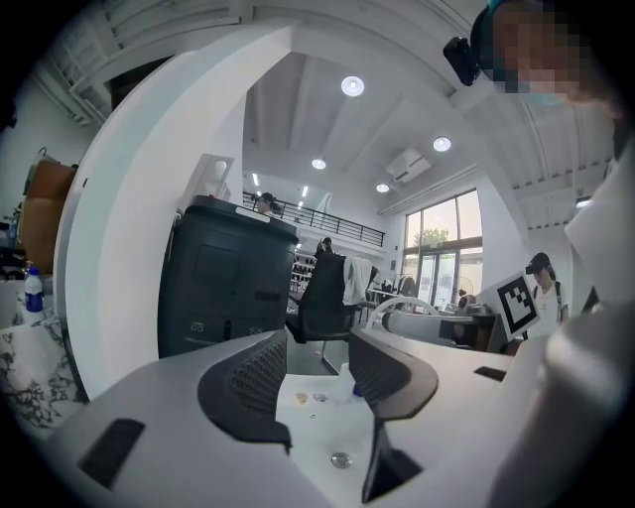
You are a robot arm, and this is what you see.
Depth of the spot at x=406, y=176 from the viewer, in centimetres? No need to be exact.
468 cm.
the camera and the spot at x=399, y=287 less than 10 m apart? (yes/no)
Yes.
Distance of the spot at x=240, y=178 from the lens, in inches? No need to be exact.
110 in.
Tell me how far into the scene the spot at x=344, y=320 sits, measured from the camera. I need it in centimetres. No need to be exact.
100 cm.
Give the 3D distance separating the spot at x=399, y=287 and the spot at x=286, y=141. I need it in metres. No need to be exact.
6.79 m.
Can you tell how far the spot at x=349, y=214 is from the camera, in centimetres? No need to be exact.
629 cm.
